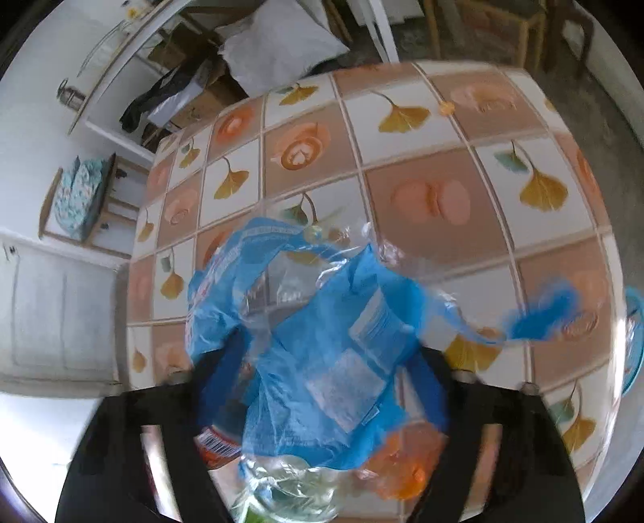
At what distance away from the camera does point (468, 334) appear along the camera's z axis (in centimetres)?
13.2

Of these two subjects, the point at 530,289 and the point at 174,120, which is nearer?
the point at 530,289

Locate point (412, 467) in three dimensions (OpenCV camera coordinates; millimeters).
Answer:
(64, 139, 121)

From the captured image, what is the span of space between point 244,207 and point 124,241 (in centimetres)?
143.4

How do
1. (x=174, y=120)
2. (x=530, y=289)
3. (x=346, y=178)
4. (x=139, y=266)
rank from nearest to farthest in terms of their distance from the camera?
(x=530, y=289) → (x=346, y=178) → (x=139, y=266) → (x=174, y=120)

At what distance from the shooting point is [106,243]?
3.329 feet

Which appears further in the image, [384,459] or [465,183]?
[465,183]

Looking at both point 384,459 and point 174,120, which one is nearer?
point 384,459

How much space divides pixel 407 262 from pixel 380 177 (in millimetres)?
70

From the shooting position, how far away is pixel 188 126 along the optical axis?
0.35m

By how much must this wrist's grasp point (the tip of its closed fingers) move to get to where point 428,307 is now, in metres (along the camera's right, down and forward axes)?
(0.068, -0.011, 0.018)

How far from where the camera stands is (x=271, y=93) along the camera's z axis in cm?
26.6

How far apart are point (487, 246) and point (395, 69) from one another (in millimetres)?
212

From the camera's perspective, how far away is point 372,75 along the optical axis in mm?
206

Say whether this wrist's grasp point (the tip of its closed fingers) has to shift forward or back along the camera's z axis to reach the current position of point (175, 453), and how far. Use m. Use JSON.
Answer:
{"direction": "back", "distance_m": 0.090}

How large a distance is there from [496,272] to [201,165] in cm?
34.6

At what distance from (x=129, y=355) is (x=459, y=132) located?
1.585 ft

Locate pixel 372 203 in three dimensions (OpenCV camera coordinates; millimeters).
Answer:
(39, -47, 177)

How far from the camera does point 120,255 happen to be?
112.3 centimetres

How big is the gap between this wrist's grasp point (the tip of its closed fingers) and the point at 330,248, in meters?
0.07

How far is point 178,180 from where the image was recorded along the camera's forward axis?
1.009 ft

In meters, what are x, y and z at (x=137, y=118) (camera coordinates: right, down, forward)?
(-0.843, -0.688, 0.760)

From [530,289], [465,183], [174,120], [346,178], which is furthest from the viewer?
[174,120]

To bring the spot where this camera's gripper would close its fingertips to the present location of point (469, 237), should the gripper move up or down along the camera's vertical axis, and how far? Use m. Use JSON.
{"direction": "up", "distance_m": 0.056}

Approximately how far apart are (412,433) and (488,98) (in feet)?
0.93

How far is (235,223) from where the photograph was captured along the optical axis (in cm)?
23.1

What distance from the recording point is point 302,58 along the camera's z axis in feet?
2.90
